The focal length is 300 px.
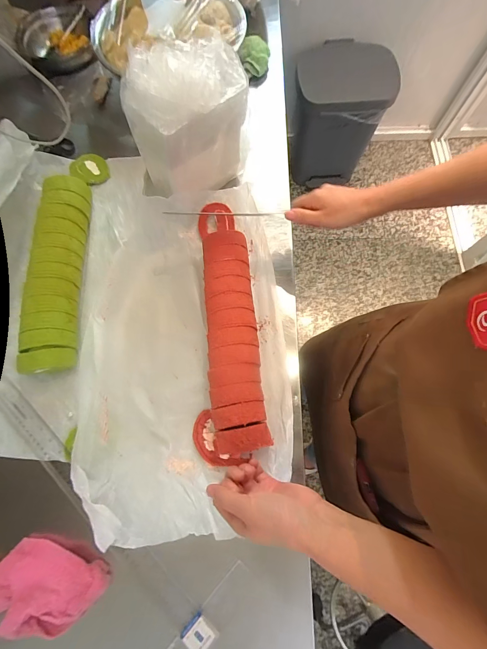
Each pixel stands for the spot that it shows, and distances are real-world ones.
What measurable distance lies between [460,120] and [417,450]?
2004mm

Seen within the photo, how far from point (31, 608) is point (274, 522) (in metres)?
0.37

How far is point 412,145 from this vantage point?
1.67 metres

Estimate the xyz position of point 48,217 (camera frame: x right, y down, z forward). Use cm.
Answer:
(-34.6, -18.9, 53.3)

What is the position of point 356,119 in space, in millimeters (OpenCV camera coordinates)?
(451, -815, 1194)

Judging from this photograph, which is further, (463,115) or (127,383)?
(463,115)

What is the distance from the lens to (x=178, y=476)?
0.45m

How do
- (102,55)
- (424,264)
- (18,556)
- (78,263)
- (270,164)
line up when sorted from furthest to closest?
1. (424,264)
2. (270,164)
3. (102,55)
4. (78,263)
5. (18,556)

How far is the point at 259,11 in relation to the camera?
0.76 m

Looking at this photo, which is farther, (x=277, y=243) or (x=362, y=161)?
(x=362, y=161)

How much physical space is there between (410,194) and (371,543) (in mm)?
400

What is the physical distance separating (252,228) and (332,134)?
39.12 inches

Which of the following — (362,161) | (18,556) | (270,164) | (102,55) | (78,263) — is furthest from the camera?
(362,161)

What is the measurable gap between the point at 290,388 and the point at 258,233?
290 mm

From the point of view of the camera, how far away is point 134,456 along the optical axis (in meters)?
0.47

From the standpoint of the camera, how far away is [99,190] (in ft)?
2.09

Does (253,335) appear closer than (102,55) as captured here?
Yes

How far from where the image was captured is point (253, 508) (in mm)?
309

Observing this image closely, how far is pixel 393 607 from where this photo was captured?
0.814 feet

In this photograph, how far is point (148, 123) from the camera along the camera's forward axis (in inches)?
16.55

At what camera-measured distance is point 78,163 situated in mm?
641

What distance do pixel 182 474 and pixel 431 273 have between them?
147.9cm

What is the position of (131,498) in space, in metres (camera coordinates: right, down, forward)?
(-0.166, 0.259, 0.446)
